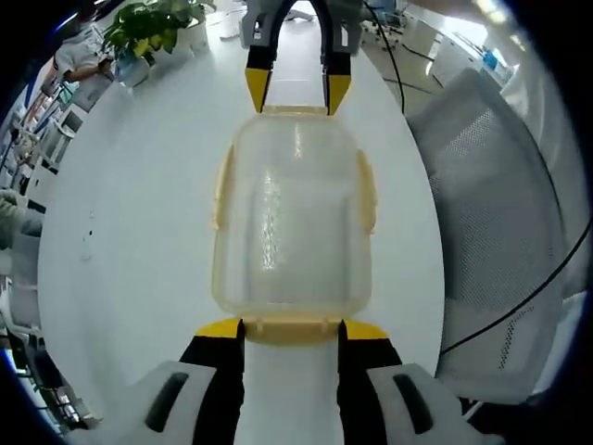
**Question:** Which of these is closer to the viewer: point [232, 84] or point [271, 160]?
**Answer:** point [271, 160]

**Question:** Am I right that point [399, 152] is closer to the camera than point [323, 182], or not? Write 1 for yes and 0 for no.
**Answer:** 0

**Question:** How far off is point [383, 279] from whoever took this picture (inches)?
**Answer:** 8.0

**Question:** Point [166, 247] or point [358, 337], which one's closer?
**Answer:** point [358, 337]

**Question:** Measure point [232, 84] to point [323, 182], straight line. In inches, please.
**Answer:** 11.9

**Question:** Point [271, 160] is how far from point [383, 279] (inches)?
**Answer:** 7.2

